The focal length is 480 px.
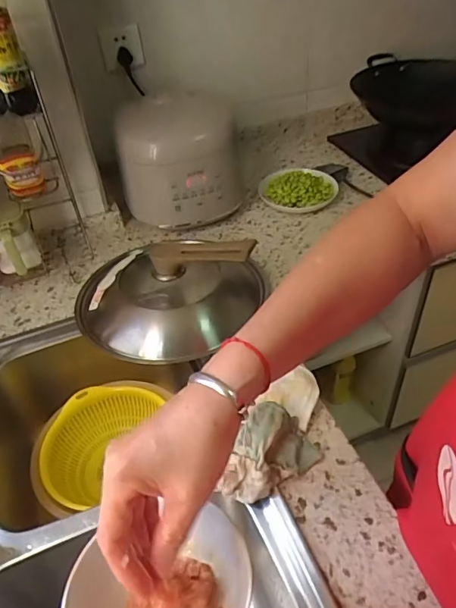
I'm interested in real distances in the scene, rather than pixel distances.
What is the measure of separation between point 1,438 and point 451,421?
27.65 inches

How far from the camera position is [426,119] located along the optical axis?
1.052 m

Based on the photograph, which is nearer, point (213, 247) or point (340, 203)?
point (213, 247)

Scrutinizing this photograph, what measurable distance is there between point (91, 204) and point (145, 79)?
34.8cm

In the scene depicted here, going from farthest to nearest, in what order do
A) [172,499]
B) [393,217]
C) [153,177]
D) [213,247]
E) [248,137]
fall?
[248,137], [153,177], [213,247], [393,217], [172,499]

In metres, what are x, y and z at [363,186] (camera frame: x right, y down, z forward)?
(0.305, -0.264, 1.074)

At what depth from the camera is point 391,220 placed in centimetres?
35.0

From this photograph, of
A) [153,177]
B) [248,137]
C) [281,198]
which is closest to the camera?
[153,177]

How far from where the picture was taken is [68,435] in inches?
31.70

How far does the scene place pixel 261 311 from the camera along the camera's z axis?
331mm

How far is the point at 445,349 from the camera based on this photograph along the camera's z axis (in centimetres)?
118.9

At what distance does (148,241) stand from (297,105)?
24.19 inches

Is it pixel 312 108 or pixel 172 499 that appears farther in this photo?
pixel 312 108

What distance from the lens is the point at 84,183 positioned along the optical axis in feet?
3.020

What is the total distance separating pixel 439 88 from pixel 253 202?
545mm

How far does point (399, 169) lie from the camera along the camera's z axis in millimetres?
1066

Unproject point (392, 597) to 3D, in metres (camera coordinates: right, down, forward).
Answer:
(0.162, 0.288, 0.466)

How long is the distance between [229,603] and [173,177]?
0.683 m

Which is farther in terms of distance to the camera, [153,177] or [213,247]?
[153,177]

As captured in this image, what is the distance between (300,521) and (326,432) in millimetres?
120

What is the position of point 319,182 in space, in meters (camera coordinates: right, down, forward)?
(0.195, -0.260, 1.015)

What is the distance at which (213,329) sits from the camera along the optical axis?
2.519 feet

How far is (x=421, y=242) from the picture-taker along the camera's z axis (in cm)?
35.7
